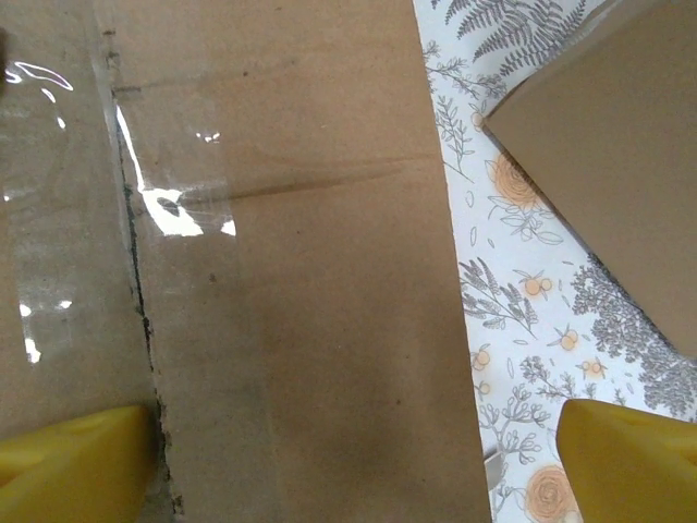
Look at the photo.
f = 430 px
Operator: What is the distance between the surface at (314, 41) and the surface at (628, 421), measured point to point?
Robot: 10.0 cm.
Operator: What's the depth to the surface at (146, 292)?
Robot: 8.3 cm.
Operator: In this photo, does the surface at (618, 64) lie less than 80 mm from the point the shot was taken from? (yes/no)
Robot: No.
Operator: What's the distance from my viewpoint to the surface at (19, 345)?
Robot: 8.0 cm.
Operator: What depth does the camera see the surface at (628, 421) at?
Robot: 7.8 cm.
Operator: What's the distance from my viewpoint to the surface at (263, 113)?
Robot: 9.3 cm.
